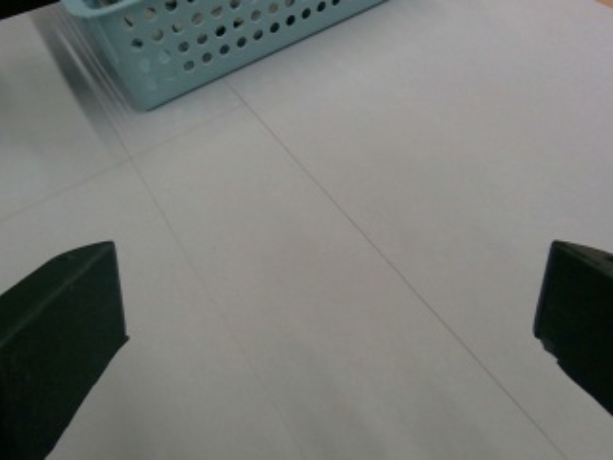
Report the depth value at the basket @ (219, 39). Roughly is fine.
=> 30 centimeters.
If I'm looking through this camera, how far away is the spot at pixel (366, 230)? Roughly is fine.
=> 25 centimeters.
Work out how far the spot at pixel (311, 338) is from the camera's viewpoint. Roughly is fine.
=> 21 centimeters.
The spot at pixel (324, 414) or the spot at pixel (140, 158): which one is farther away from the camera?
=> The spot at pixel (140, 158).
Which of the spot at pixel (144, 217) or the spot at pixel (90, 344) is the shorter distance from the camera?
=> The spot at pixel (90, 344).
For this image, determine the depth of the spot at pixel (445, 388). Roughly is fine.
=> 20 centimeters.
